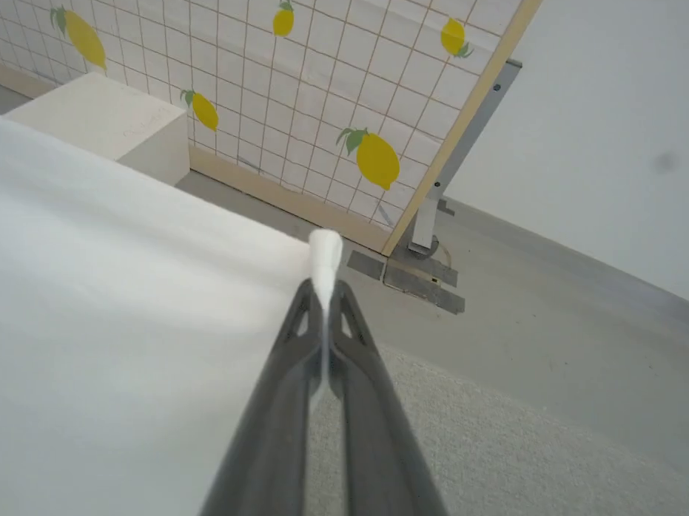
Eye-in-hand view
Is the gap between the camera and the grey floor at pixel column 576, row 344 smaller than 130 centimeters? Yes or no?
Yes

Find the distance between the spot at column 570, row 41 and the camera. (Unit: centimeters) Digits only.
56.7

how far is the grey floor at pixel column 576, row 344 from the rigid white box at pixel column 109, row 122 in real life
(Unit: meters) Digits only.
0.954

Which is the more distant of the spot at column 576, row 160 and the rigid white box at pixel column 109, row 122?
spot at column 576, row 160

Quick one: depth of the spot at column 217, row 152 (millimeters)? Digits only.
692

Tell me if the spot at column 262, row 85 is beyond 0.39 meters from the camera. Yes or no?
Yes

